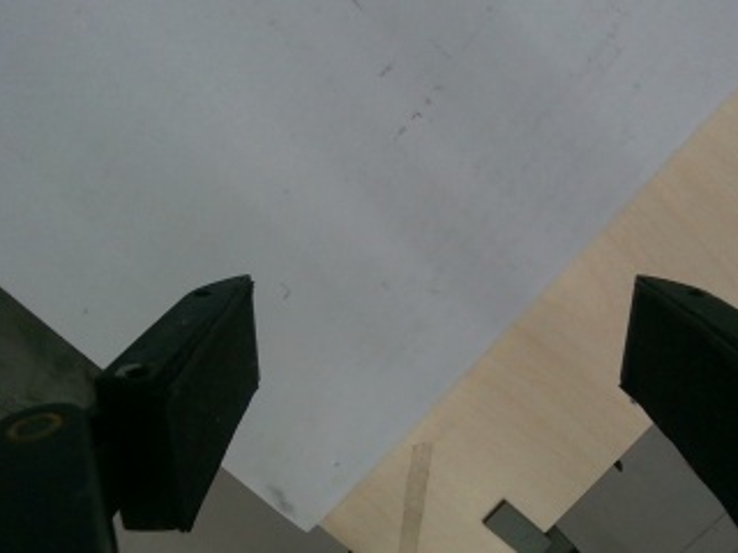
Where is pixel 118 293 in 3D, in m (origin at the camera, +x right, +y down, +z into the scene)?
(-0.134, 0.009, 0.276)

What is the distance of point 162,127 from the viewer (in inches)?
10.43

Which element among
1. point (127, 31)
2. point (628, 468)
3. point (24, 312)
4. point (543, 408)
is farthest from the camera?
point (628, 468)

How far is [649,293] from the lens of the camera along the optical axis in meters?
0.085

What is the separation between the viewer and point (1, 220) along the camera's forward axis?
27.2 cm

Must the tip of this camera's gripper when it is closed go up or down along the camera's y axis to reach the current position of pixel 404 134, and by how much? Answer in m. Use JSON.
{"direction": "up", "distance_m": 0.081}

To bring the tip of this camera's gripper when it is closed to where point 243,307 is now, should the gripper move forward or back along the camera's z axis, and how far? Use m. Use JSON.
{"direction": "back", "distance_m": 0.018}

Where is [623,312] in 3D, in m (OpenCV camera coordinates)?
(0.156, 0.022, 0.298)

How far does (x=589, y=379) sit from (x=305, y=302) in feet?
0.589

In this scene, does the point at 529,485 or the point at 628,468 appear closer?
the point at 529,485

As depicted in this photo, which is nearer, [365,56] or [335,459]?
[365,56]

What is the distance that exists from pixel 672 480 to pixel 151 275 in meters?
1.215

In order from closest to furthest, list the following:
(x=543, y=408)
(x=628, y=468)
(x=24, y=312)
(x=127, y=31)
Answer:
(x=127, y=31) < (x=543, y=408) < (x=24, y=312) < (x=628, y=468)

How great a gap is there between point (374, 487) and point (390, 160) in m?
0.199

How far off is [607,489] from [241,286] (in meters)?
1.223

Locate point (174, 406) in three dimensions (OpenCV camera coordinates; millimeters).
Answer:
(-26, 17, 68)

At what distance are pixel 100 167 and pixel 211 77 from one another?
75 millimetres

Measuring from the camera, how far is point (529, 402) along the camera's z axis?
0.305 meters

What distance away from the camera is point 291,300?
0.908 ft

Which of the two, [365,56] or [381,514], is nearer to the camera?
[365,56]

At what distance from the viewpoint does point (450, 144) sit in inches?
10.44

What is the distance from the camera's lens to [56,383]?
0.399m

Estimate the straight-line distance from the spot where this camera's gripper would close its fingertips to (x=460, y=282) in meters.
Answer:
0.167

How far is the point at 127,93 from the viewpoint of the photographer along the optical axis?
0.863ft

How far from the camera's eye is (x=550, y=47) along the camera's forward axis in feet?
0.849

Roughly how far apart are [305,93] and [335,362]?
146 mm

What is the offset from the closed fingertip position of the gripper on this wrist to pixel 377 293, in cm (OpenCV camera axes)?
(-1.0, 0.3, 16.4)
